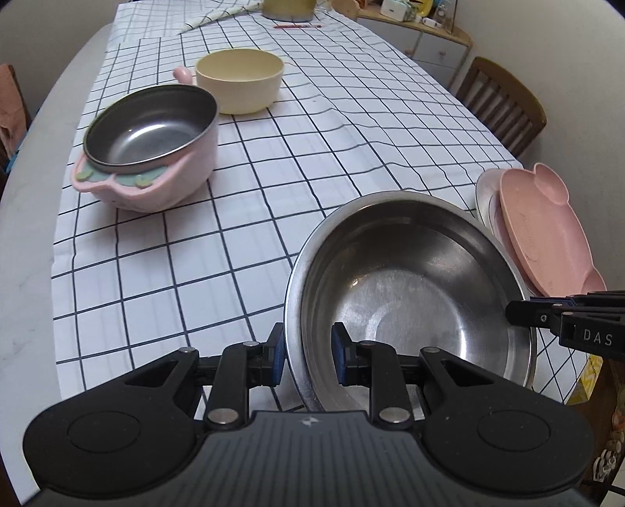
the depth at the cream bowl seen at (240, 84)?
10.6 inches.
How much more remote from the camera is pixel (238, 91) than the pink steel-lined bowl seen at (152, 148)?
1.7 inches.
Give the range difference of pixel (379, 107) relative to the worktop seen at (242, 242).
5.9 inches.
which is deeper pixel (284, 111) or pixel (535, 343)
Pixel (284, 111).
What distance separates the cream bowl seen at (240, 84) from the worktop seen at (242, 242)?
7.1 inches.
